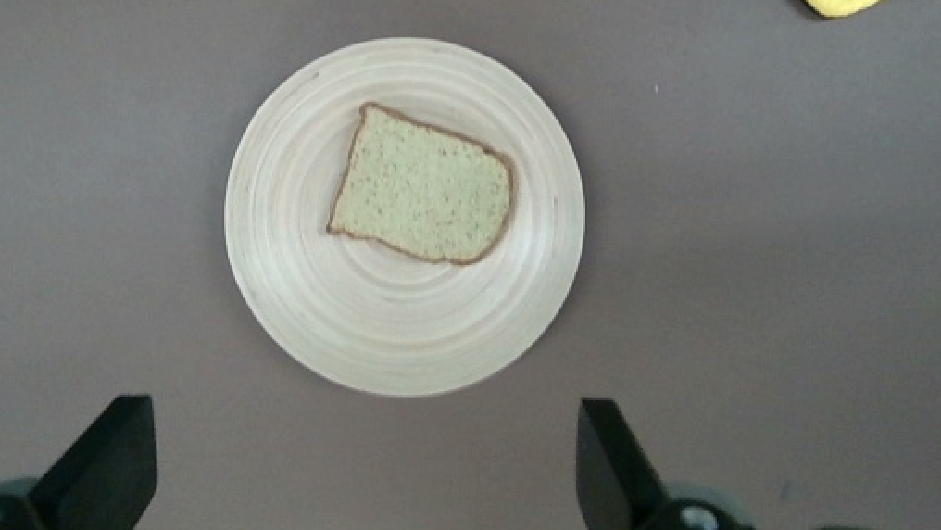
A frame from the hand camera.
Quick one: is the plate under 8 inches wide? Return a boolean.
False
